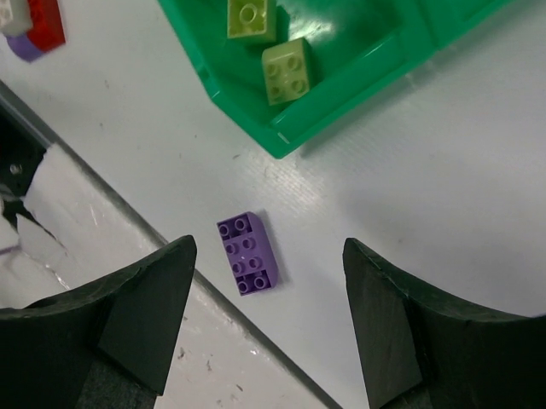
Tell me how long the purple lego near (247, 246) is, end to end. (in cm) Leave out the unit. 6.2
Quick one: depth of the green tray, in cm? Leave out the unit. 19.3
Need depth of the purple lego near (247, 246) from the camera. (in cm) Leave out the unit. 26.9
Give your best guess for how wide the purple lego near (247, 246) is. (in cm) Leave out the unit. 3.6
